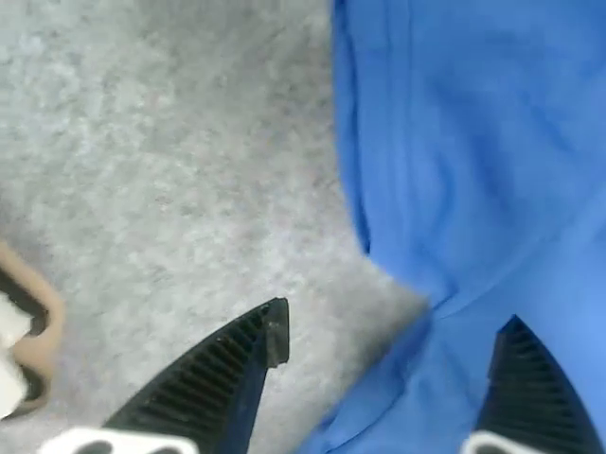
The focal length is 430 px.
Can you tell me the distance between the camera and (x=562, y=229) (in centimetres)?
15.6

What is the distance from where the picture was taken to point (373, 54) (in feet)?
0.455

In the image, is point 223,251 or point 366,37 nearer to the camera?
point 366,37

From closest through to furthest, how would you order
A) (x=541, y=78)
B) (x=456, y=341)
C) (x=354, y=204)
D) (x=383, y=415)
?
(x=541, y=78), (x=354, y=204), (x=456, y=341), (x=383, y=415)

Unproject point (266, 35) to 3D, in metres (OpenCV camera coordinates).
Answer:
(-0.015, -0.063, 0.140)

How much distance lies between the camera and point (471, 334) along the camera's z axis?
18.3cm

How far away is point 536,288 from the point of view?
169 millimetres

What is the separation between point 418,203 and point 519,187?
3.5 centimetres

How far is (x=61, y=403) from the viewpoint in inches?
9.64

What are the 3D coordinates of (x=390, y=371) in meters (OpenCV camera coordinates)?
(0.037, 0.067, 0.200)

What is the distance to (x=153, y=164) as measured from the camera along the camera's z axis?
6.62 inches

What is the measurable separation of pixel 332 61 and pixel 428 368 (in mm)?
138

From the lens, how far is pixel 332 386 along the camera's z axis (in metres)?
0.214

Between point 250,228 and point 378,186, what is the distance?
0.055 meters

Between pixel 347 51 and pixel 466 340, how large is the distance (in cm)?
12.8

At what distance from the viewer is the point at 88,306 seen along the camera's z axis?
21.0cm

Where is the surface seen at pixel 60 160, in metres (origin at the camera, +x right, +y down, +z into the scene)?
(-0.102, -0.027, 0.173)

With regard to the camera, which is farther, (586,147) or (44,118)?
(44,118)

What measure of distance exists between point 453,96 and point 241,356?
0.106 meters

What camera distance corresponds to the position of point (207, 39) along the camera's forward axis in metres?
0.143

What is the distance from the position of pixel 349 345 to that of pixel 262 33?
0.450 ft

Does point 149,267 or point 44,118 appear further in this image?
point 149,267

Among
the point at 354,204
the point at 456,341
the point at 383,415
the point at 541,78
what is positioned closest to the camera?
the point at 541,78
